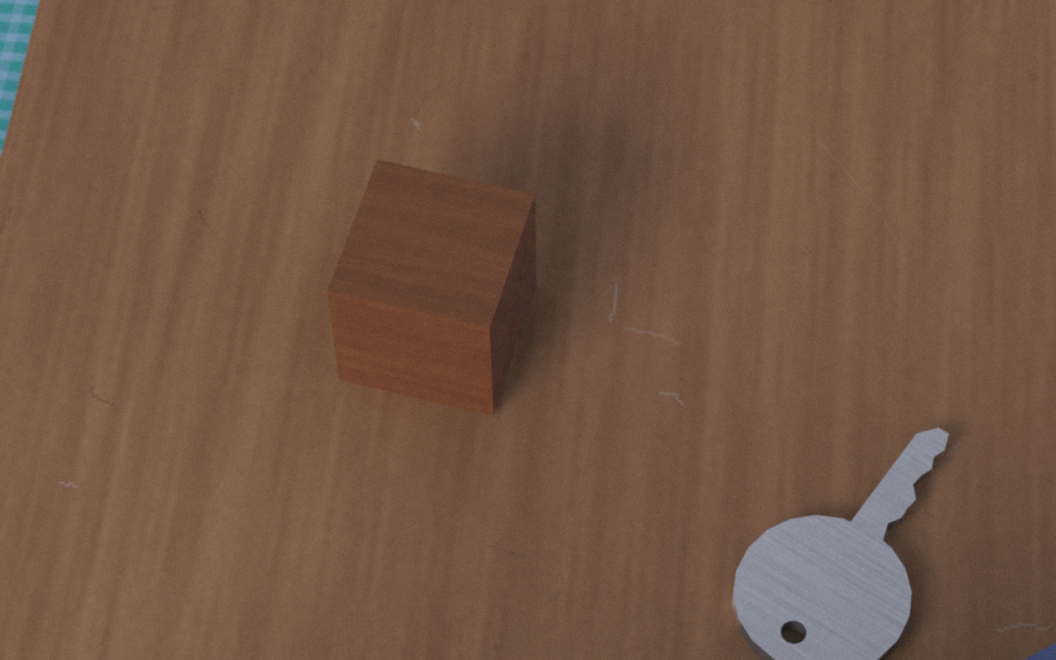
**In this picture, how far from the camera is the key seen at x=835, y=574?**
0.429 m

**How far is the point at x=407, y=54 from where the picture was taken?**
0.490 m

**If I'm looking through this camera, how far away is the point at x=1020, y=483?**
0.441 m

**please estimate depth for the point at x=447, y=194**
0.441 m

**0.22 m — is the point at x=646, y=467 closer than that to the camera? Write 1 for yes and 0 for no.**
0

